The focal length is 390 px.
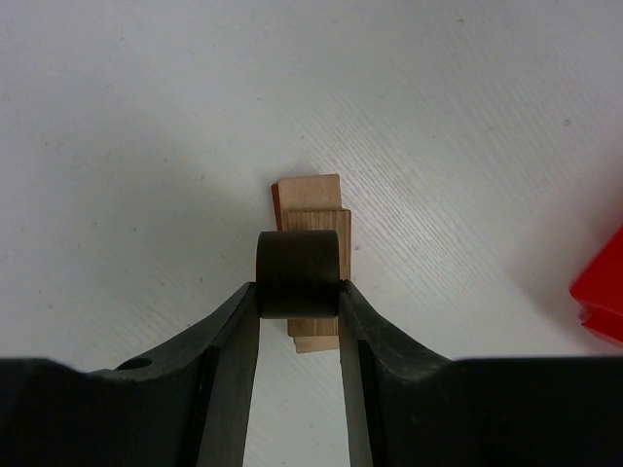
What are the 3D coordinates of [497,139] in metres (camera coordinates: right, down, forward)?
(0.106, -0.055, 0.219)

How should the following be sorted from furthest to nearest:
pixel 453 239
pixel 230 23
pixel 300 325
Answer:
1. pixel 453 239
2. pixel 230 23
3. pixel 300 325

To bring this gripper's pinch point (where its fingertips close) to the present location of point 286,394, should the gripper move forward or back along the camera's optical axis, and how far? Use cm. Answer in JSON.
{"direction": "back", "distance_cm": 10.4}

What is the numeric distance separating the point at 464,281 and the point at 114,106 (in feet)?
0.717

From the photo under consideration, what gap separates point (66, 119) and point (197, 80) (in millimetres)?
71

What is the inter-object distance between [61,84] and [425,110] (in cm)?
19.4

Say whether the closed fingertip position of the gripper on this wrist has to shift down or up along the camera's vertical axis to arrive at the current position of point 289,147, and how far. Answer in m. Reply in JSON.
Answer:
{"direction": "up", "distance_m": 0.068}

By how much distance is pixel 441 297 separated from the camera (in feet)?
0.752

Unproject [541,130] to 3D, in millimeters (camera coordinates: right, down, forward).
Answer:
(132, -61, 220)

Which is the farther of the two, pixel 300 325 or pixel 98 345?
pixel 98 345

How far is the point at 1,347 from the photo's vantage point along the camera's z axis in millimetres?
211

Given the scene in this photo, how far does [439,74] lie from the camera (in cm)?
21.1

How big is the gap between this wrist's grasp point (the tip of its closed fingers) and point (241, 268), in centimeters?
7.6

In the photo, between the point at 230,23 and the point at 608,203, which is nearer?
the point at 230,23

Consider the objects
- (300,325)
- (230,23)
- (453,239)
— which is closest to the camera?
(300,325)

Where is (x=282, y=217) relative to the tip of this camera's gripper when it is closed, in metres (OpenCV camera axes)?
(-0.010, -0.028, 0.038)

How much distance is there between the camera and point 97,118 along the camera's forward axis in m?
0.200

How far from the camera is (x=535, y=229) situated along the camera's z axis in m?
0.228

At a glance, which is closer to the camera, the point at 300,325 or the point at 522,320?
the point at 300,325

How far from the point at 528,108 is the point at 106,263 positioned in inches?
9.94

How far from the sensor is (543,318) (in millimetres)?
237

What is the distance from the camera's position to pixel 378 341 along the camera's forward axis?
0.085 m

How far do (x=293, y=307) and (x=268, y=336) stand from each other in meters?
0.022

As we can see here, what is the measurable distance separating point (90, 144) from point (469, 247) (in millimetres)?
219

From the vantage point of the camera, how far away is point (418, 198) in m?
0.220

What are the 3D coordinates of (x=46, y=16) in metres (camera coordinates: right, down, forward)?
(-0.135, -0.111, 0.192)

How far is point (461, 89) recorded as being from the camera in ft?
0.701
